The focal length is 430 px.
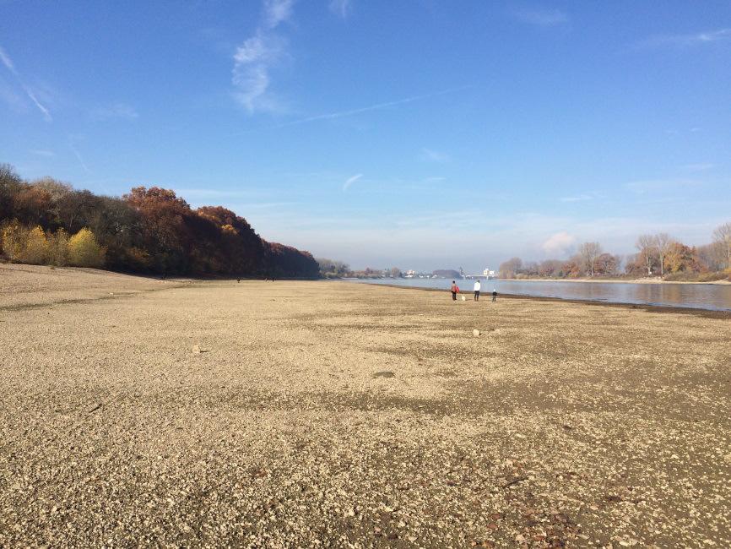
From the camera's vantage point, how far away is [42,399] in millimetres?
6664

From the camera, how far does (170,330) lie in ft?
47.3

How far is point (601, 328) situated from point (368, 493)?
16.7 metres

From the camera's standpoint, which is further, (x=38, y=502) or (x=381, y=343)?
(x=381, y=343)

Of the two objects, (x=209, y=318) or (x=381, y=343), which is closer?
(x=381, y=343)

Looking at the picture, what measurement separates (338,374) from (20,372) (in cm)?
602

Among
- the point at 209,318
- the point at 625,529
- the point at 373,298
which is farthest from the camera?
the point at 373,298

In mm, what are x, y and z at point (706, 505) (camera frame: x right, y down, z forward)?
(3096, 2093, 3895)

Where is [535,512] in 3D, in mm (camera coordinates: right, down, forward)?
(1496, 2091, 3779)

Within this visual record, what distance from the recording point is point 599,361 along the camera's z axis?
10.7 m

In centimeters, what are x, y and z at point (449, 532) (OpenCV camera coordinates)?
(68, 210, 349)

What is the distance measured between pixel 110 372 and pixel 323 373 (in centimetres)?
422

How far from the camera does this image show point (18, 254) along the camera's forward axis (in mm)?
48812

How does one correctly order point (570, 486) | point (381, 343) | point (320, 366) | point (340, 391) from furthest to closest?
point (381, 343) > point (320, 366) > point (340, 391) > point (570, 486)

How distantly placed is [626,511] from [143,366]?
881 cm

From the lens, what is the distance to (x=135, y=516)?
3.60 metres

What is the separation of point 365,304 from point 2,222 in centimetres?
5036

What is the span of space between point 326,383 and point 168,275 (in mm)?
76056

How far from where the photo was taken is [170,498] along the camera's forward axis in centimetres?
390

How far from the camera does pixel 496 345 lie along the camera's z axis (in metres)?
12.7

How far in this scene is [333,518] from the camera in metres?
3.67

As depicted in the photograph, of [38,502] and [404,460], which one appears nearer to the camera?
[38,502]

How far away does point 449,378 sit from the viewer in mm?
8648
